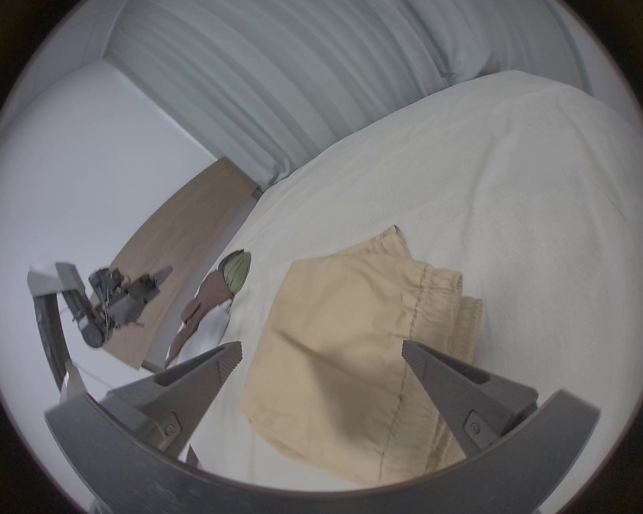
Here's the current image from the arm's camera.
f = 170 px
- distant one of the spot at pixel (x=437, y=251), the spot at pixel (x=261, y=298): the spot at pixel (x=261, y=298)
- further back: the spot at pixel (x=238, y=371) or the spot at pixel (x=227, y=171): the spot at pixel (x=227, y=171)
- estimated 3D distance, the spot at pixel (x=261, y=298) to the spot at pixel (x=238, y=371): 15.8 cm
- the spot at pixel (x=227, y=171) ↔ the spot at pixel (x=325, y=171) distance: 94.9 cm
